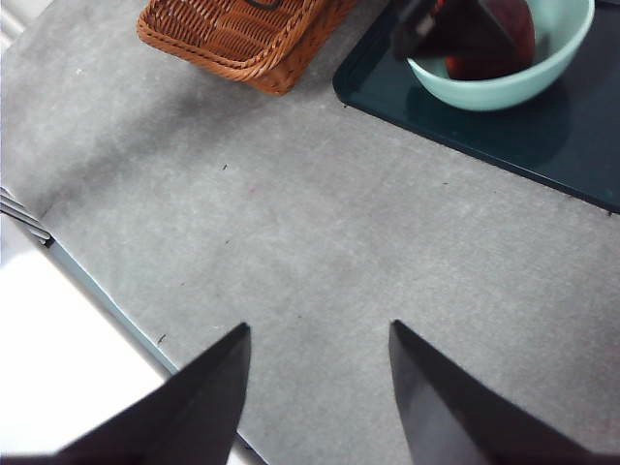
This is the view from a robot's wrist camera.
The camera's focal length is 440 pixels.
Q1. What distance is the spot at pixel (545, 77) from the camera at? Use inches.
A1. About 10.5 in.

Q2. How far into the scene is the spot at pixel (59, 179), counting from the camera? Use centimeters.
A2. About 47.4 cm.

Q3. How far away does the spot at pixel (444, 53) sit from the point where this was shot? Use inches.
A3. About 11.7 in.

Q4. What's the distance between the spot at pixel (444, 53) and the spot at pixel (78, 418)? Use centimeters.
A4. About 38.3 cm.

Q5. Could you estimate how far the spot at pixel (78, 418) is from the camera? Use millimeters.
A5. About 341 mm.

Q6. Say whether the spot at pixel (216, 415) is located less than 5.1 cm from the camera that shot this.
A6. No.

